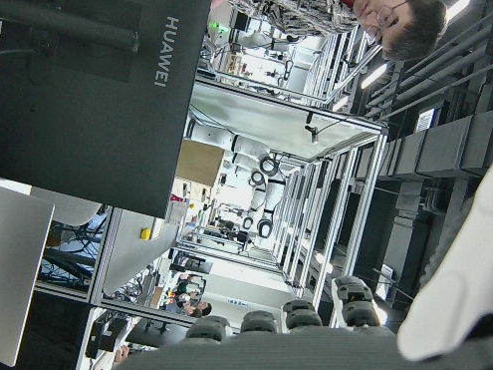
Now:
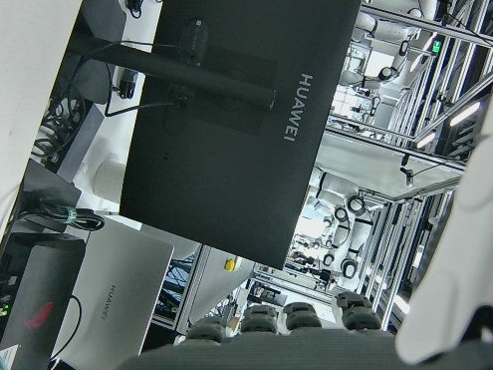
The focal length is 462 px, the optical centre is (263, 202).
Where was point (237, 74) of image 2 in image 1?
[101, 18]
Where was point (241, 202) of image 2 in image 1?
[116, 153]
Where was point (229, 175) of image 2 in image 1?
[101, 124]
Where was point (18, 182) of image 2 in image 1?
out of view
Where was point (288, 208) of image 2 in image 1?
[165, 156]
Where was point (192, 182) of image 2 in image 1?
[63, 134]
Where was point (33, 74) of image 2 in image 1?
out of view
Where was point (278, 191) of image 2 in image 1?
[153, 140]
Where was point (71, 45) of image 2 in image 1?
out of view
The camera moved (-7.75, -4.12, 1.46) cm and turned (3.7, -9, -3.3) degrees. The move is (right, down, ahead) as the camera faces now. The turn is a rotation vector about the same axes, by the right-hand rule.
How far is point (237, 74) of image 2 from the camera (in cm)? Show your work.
Same point in image 1: (101, 18)
Lens distortion: small
Corrected for the turn = (101, 18) rotated by (-3.7, 9, 3.3) degrees = (191, 52)
Parallax in x = 191 - 237 = -46 px
Pixels from centre = 191 - 263 = -72 px
Depth = (focal length * move right - pixels from centre * move ahead) / parallax = (462 * (-7.75) - (-72) * 1.46) / (-46) = (-3580.5 - (-105.12)) / (-46) = -3475.38 / (-46) = 75.6 cm
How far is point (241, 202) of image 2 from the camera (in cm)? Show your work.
Same point in image 1: (116, 153)
Lens distortion: small
Corrected for the turn = (116, 153) rotated by (-3.7, 9, 3.3) degrees = (195, 178)
Parallax in x = 195 - 241 = -46 px
Pixels from centre = 195 - 263 = -68 px
Depth = (focal length * move right - pixels from centre * move ahead) / parallax = (462 * (-7.75) - (-68) * 1.46) / (-46) = (-3580.5 - (-99.28)) / (-46) = -3481.22 / (-46) = 75.7 cm
